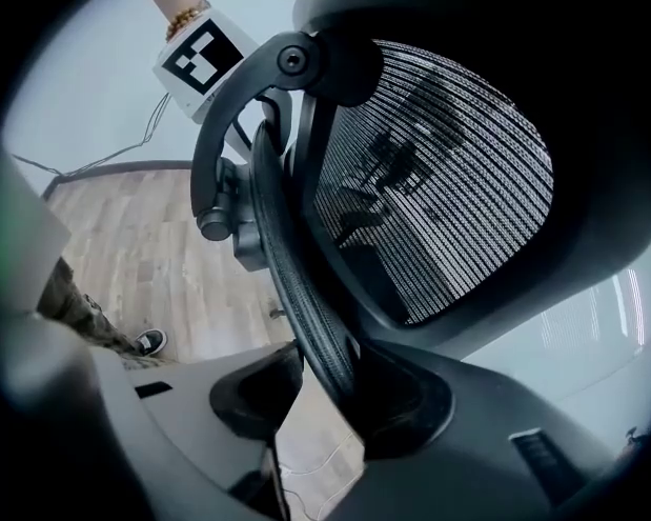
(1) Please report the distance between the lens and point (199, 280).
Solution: about 78.9 centimeters
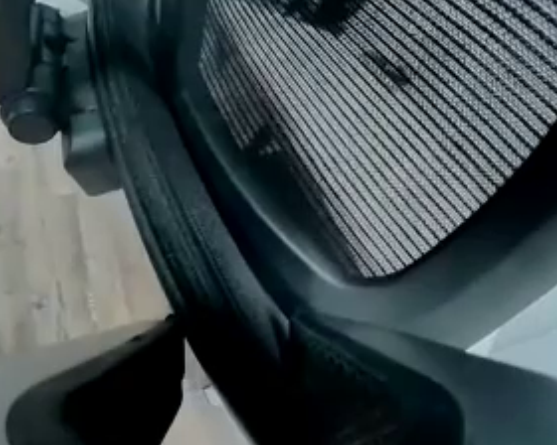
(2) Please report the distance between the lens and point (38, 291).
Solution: about 71.1 centimeters
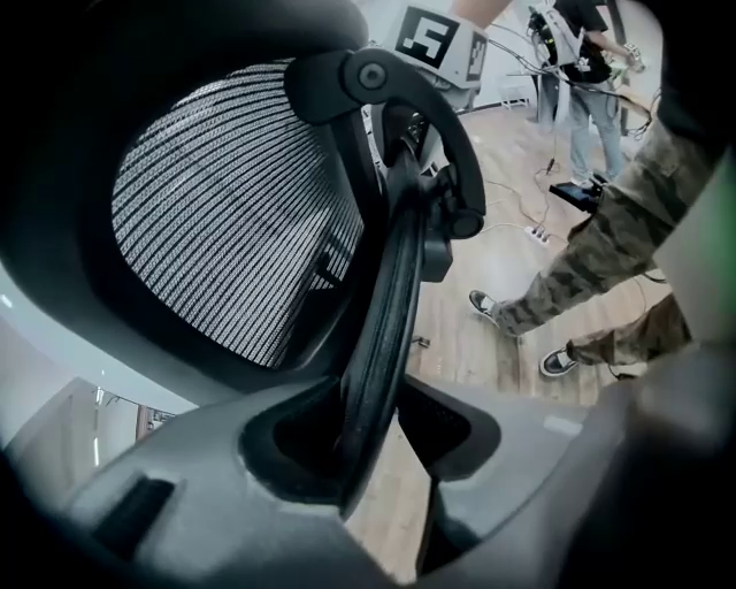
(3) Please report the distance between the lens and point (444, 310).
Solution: about 94.6 centimeters
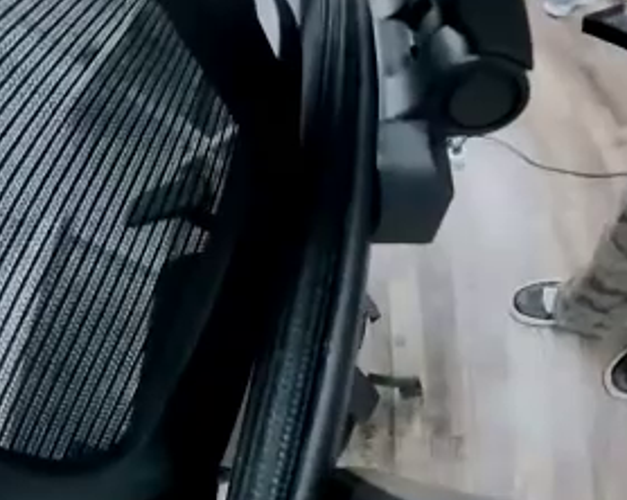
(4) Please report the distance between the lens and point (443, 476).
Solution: about 72.4 centimeters
